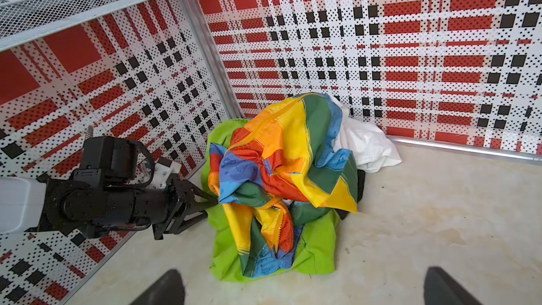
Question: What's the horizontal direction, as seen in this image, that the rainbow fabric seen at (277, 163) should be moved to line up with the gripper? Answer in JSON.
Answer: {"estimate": "right"}

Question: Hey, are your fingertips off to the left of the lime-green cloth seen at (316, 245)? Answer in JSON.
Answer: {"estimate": true}

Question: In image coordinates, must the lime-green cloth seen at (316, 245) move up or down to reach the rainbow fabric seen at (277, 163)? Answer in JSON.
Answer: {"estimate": "up"}

